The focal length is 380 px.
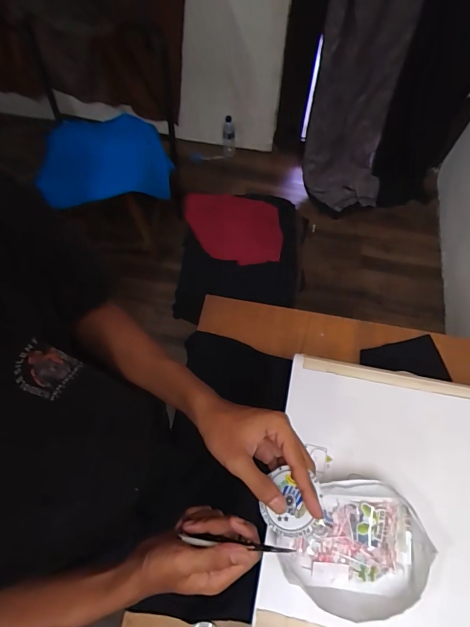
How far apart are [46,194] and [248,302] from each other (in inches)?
52.18

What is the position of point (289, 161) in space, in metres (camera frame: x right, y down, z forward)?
(0.297, -0.828, 2.052)

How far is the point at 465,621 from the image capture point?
1.640 ft

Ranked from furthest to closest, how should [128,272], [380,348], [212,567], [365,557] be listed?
1. [128,272]
2. [380,348]
3. [365,557]
4. [212,567]

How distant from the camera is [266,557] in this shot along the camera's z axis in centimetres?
53.3

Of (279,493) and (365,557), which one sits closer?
(279,493)

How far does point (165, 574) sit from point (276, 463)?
148 mm

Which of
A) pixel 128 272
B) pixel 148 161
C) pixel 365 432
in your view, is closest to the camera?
pixel 365 432

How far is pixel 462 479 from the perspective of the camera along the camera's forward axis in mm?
570

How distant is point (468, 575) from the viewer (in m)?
0.520

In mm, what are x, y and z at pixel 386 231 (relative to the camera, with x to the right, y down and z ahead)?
(776, -420, 1929)

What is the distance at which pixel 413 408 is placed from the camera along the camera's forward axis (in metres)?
0.611

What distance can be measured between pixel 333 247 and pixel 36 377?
1707 mm

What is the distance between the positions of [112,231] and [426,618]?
1552mm

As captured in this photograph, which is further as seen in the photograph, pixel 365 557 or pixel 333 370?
pixel 333 370

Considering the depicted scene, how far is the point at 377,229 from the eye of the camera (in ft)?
6.282

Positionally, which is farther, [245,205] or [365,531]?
[245,205]

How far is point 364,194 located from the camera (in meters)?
2.011

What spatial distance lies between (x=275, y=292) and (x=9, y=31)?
1445 millimetres

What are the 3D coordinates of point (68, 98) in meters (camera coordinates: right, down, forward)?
(-0.909, -1.172, 2.044)

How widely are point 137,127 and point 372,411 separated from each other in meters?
1.363

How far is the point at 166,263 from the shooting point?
5.677 ft

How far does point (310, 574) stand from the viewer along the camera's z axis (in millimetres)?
523
